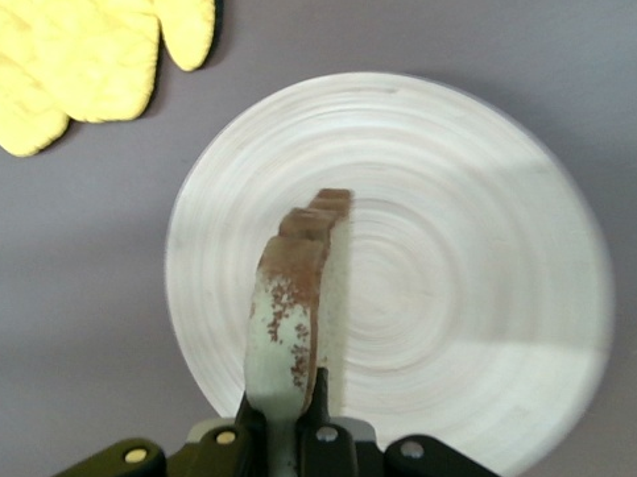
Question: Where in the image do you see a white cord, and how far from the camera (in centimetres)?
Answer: Not in frame

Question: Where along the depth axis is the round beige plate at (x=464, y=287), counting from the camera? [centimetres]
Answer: 35.2

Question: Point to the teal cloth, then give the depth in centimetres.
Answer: No teal cloth in view

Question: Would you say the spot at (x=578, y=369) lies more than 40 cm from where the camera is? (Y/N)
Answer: N

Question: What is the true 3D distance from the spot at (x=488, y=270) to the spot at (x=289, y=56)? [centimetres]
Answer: 21.0

